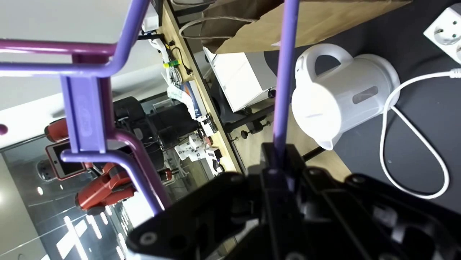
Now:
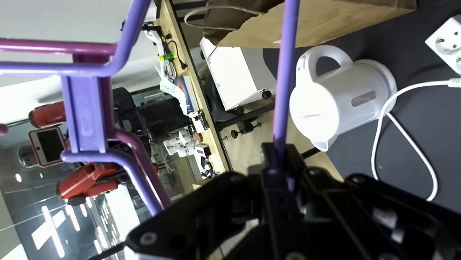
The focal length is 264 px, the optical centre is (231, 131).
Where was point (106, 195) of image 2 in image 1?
[124, 203]
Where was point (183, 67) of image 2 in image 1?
[188, 72]
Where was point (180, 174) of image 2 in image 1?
[195, 177]
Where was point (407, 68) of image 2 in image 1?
[408, 60]
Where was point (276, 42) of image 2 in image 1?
[273, 45]
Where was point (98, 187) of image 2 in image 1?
[115, 196]
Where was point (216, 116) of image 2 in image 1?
[225, 117]
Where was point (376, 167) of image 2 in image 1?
[386, 162]
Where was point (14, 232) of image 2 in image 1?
[39, 243]
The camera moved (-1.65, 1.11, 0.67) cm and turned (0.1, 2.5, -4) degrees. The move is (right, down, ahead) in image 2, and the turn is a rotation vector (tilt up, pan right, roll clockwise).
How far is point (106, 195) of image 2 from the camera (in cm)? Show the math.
Same point in image 1: (124, 203)
Lens distortion: small
Without the rotation = (124, 203) rotated by (-0.1, -2.5, 4) degrees = (105, 197)
Disparity in y = 197 − 195 = 2 px, too small to triangulate
Depth ≈ 265.5 cm
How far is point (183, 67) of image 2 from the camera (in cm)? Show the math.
Same point in image 1: (188, 72)
Lens distortion: small
Without the rotation = (188, 72) rotated by (-0.1, -2.5, 4) degrees = (180, 69)
Disparity in x = 180 − 183 = -3 px, too small to triangulate
Depth ≈ 157.7 cm
